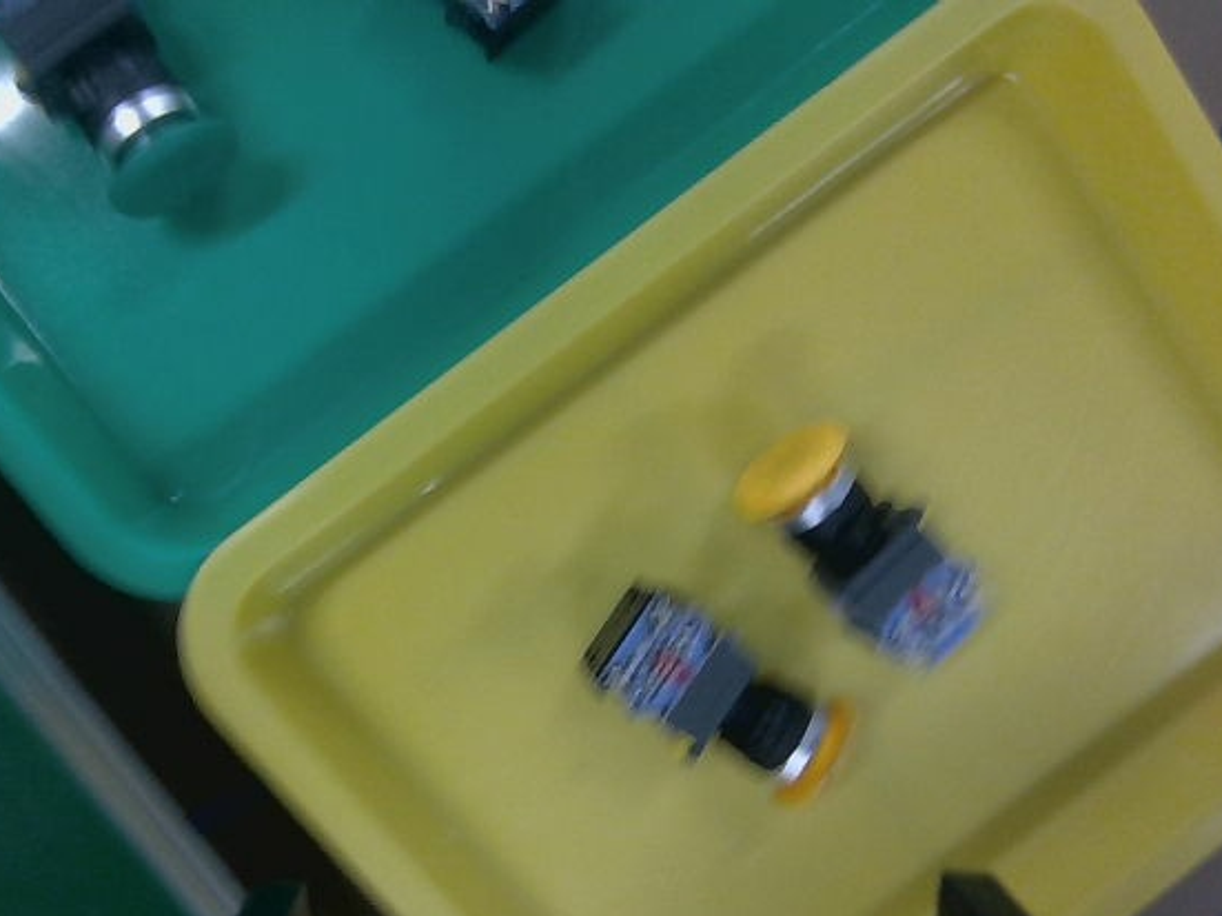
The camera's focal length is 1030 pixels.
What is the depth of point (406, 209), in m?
0.30
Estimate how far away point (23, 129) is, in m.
0.29
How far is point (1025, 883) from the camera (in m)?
0.33
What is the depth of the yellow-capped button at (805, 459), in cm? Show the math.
Actual size ≈ 4.0 cm
Edges: (742, 516), (843, 426)
Apparent size = √((843 - 742)² + (516 - 426)²) = 135 px
Distance = focal length × actual size / apparent size = 1030 × 4.0 / 135 = 30.5 cm
